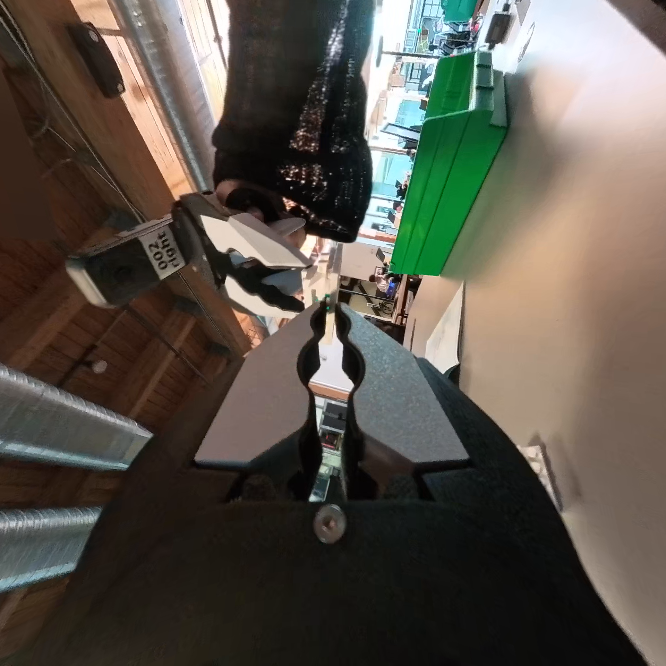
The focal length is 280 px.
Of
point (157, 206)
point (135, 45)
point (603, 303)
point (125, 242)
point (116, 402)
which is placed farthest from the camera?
point (116, 402)

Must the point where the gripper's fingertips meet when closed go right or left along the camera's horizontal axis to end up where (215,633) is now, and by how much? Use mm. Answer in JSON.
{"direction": "left", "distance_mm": 16}

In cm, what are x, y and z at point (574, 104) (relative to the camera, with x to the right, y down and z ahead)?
(17.8, -16.8, 20.6)

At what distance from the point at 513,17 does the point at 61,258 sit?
3.066 meters

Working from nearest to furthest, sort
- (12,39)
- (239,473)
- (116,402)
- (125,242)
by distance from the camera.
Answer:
(239,473)
(125,242)
(12,39)
(116,402)

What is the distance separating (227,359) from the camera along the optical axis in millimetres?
4690

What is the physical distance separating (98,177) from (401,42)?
17.005 ft

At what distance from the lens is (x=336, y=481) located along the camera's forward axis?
10.295 ft

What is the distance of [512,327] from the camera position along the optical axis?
21.6cm

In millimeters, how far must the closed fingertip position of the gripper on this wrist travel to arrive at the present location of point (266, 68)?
183

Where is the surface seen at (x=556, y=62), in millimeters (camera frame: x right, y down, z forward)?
(205, -247, 256)

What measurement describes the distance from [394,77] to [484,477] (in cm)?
681.8

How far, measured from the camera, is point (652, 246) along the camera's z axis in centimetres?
11.5

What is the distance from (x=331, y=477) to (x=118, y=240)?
347.3 centimetres

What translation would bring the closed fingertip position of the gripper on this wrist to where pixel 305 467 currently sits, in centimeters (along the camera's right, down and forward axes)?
(-0.7, 5.1, -7.8)

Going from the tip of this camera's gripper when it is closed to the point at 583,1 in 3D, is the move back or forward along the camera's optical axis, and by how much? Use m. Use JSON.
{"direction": "forward", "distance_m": 0.079}

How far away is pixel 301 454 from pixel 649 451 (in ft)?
0.397

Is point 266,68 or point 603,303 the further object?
point 266,68

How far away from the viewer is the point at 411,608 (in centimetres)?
4.1

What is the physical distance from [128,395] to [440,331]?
3.589 metres

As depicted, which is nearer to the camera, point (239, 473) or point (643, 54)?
point (239, 473)

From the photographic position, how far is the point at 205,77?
3.067 metres

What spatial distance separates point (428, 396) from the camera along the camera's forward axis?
0.266ft

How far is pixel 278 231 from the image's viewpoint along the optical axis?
20.0 centimetres

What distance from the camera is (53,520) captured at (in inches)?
78.73

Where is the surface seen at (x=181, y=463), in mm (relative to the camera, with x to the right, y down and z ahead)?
(-34, 30, 64)

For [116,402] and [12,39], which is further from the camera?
[116,402]
